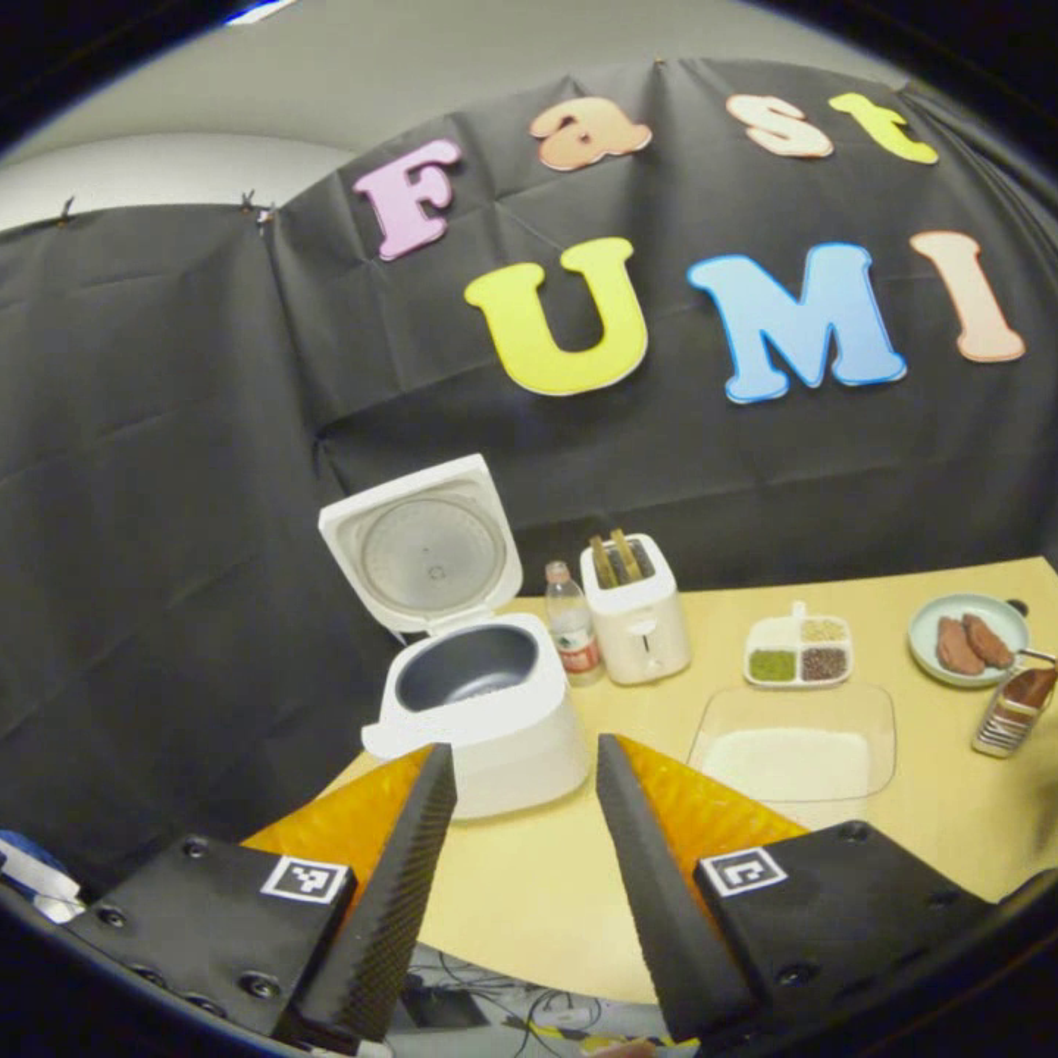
[request] Is the sign of range_to(the bottle at [573, 625]) minus range_to(the white rice cooker) positive or negative?
[reply] Positive.
[request] If a sensor reports each object's distance from the lens in meters, which reading would be higher, the bottle at [573, 625] or the white rice cooker?
[reply] The bottle.
